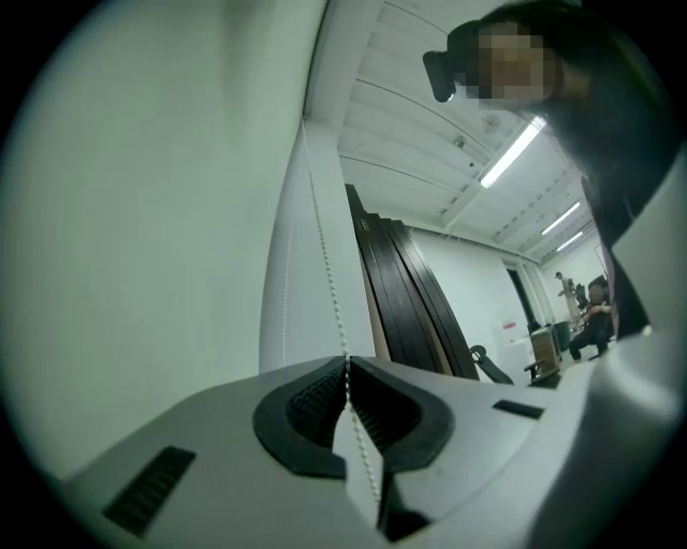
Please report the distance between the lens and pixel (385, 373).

about 76mm

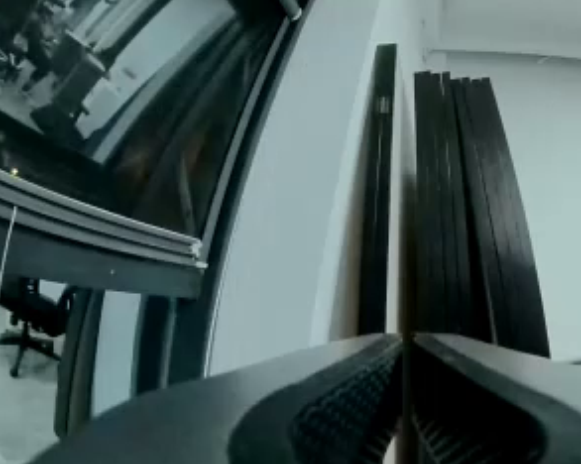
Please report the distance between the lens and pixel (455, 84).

about 759mm

